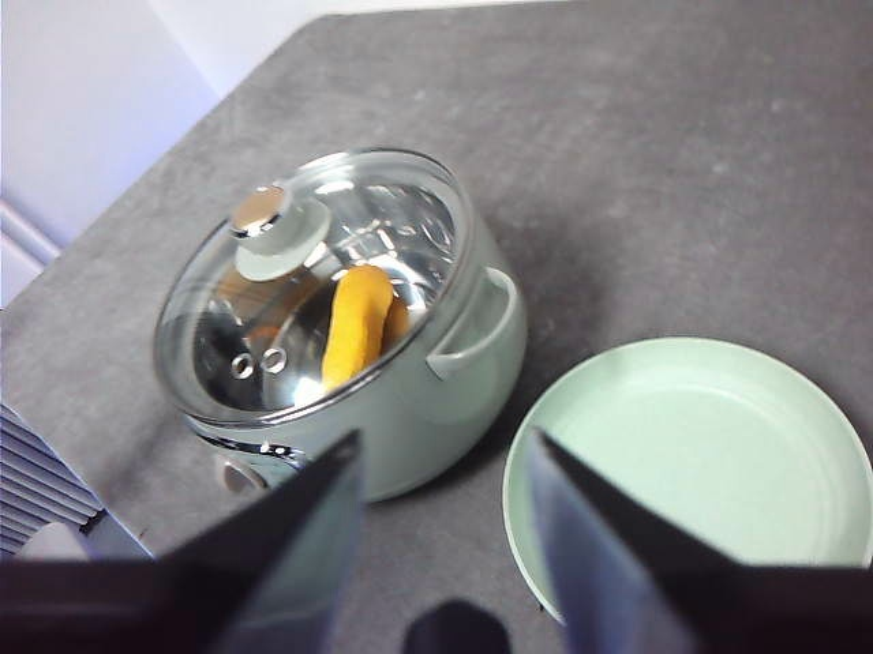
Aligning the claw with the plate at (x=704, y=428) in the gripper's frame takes 0.161 meters to the right and 0.127 meters down.
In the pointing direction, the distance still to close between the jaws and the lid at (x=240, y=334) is 0.329 meters.
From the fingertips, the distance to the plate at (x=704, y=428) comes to 0.301 meters.
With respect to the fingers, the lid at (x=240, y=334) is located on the left.
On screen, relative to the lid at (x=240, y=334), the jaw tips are lower.
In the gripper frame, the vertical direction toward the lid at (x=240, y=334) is down.
